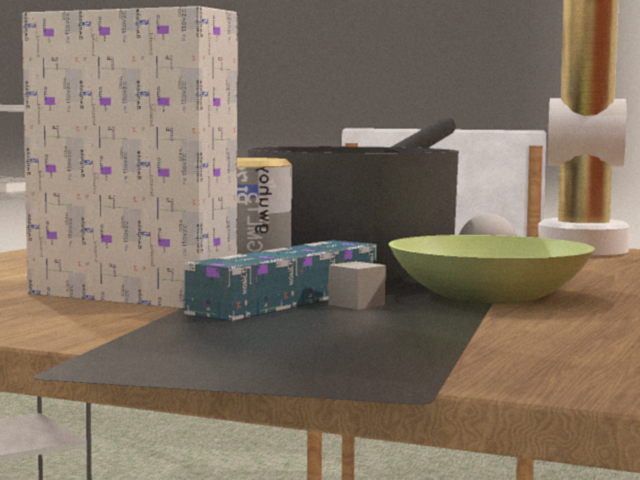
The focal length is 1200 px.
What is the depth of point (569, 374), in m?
0.70
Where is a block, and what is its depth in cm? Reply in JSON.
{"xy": [356, 285], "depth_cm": 92.4}
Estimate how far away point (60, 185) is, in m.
0.96
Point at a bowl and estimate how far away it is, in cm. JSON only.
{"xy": [491, 271], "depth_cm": 91.8}
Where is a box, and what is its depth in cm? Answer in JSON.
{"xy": [128, 150], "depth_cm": 92.8}
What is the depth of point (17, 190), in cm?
245.0
